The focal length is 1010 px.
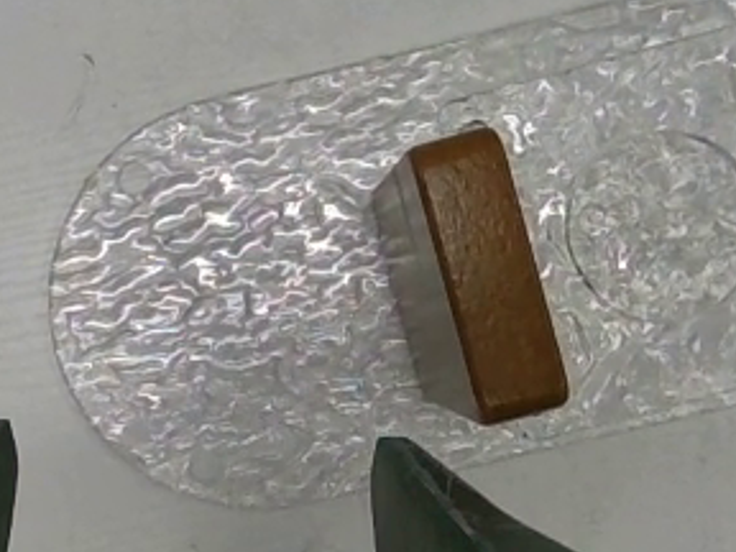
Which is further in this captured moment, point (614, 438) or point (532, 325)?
point (614, 438)

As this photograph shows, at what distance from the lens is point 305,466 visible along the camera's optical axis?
0.281 meters

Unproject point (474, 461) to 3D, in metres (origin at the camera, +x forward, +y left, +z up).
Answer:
(0.287, -0.029, -0.052)

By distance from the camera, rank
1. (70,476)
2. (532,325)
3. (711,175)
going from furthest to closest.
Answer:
1. (711,175)
2. (70,476)
3. (532,325)

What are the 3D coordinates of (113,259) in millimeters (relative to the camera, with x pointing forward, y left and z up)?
(277, 71, 5)

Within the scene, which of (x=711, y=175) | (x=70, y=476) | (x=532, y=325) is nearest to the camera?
(x=532, y=325)

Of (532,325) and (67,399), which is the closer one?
(532,325)

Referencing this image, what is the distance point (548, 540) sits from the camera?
0.103m

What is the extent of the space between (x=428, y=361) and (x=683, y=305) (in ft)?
0.261

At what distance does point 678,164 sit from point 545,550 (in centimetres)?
21.4

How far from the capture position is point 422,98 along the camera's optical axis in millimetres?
289

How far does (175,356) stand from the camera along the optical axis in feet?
0.912

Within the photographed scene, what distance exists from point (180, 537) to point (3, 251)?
3.76 inches

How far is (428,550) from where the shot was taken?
0.108 m

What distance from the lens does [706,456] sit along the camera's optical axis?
0.967 ft

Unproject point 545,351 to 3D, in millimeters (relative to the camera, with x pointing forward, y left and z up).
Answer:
(207, -35, -15)

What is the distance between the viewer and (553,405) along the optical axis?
0.209 meters

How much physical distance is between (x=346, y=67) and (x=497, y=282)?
10.6 centimetres

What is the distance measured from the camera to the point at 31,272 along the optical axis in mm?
276

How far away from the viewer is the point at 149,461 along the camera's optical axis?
276 millimetres

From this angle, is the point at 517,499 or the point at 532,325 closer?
the point at 532,325

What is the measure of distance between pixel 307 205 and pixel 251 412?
6.0 centimetres

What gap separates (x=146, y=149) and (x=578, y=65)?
0.123 meters
